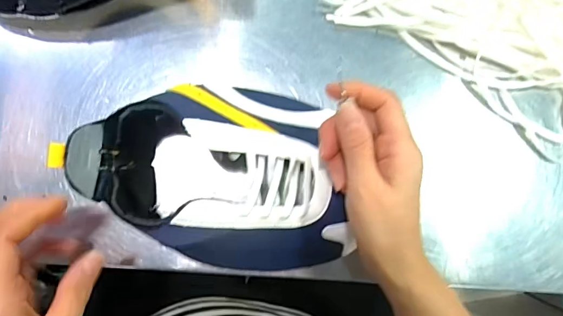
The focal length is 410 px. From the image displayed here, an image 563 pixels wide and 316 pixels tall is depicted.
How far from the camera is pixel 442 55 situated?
0.379 metres

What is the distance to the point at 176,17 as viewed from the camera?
38.2 cm

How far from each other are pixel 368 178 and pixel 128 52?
0.796 ft

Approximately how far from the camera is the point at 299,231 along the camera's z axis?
0.328 meters

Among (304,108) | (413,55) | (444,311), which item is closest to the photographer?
(444,311)

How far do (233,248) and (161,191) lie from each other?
8.1 cm

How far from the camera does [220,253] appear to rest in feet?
1.108

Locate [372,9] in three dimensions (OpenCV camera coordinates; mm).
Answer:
(83, -136, 374)

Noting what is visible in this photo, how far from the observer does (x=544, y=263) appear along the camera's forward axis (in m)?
0.381

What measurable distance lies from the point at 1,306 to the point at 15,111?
0.184m

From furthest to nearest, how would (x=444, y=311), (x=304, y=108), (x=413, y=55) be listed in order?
(x=413, y=55) → (x=304, y=108) → (x=444, y=311)

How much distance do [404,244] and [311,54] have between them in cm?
19.4

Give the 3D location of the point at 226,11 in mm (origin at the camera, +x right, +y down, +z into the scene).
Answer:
(-51, -135, 379)

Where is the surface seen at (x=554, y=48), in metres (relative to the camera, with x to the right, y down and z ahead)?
(0.240, -0.097, 0.361)

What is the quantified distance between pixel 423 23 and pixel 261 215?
23.0cm

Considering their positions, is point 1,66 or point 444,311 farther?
point 1,66

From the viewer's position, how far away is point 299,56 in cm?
37.8

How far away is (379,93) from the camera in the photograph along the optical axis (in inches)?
10.80

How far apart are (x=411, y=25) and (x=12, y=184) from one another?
373mm

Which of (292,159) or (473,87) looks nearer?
(292,159)

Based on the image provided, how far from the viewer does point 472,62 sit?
1.222 feet

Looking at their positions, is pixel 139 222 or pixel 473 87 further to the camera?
pixel 473 87

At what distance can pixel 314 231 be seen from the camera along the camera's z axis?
0.329 meters
